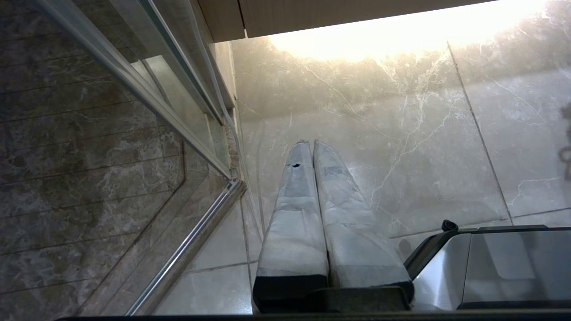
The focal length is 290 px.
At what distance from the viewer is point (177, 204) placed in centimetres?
55.3

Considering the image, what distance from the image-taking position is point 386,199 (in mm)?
562

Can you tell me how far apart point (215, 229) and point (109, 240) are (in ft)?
0.64

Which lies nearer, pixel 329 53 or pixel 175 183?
pixel 175 183

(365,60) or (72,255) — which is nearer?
(72,255)

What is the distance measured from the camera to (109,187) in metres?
0.56

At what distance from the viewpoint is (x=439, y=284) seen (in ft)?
1.08

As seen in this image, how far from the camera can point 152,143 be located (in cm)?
58.9

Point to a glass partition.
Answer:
(112, 80)

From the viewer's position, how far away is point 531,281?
33.0cm

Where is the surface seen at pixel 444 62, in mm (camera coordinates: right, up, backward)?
(351, 220, -626)

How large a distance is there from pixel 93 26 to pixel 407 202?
0.55 metres

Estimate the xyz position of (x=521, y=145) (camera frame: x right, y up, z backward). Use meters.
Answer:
(0.477, 0.036, -0.575)

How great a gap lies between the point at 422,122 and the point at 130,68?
1.806 ft

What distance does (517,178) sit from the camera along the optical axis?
0.56 meters

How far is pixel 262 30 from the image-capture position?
0.45m

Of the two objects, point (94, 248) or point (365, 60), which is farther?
point (365, 60)

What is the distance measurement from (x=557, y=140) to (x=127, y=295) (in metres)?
0.88
